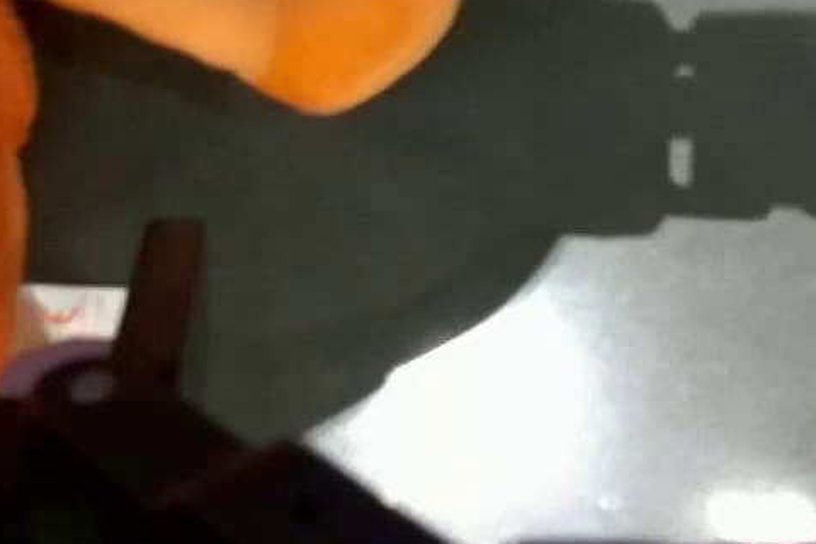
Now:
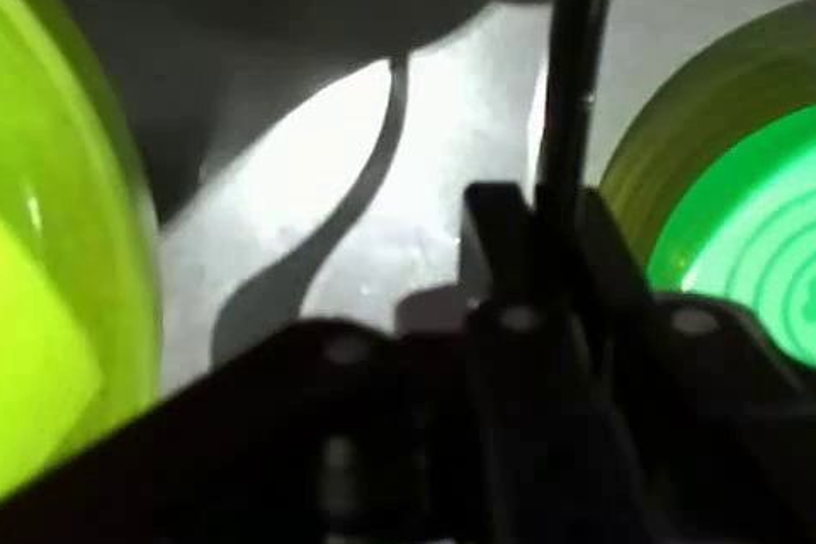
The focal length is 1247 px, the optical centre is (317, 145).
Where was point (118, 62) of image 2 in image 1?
out of view
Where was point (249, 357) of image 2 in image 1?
on the gripper
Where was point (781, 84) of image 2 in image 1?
out of view
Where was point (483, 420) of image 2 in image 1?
on the gripper
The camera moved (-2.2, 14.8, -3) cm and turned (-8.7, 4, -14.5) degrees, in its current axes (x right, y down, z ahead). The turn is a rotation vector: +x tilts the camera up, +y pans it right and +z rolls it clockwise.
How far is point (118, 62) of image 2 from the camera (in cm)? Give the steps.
Match in image 1: out of view, so can't triangulate
Depth ≈ 27.4 cm
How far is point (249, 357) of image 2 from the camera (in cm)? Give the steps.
Match in image 1: it moves with the camera, so can't triangulate
Depth ≈ 11.9 cm
